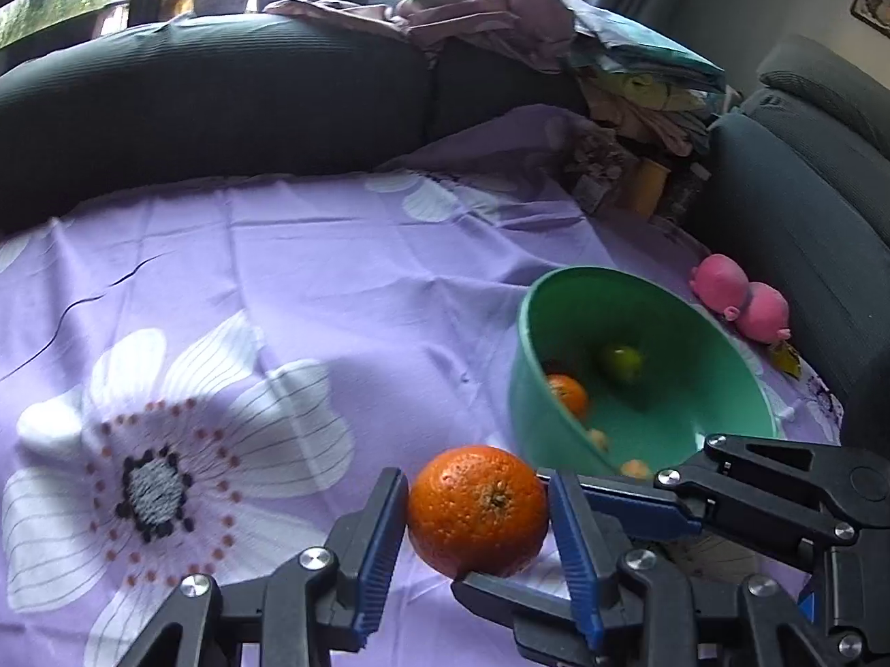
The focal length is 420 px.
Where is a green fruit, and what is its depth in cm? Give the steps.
Pixel: (620, 362)
Endpoints: (599, 364), (643, 364)
Size in pixels = 643 − 599 = 44 px
Physical size ≈ 3.7 cm
Distance = focal length × physical size ÷ size in pixels = 420 × 3.7 ÷ 44 = 35.3 cm
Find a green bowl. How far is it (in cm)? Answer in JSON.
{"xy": [696, 386], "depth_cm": 32.6}
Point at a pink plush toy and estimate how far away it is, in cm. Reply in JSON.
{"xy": [756, 306], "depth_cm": 52.2}
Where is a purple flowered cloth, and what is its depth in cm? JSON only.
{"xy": [174, 380], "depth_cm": 19.2}
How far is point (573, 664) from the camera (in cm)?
7.9
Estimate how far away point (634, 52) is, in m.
0.475
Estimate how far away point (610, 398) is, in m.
0.327
